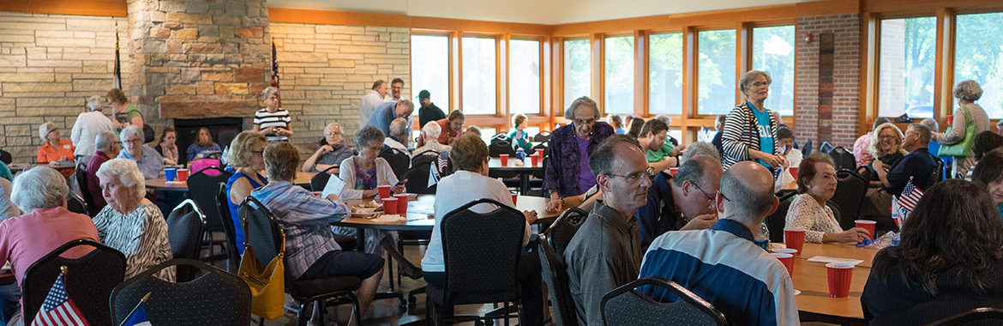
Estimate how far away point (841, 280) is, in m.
2.81
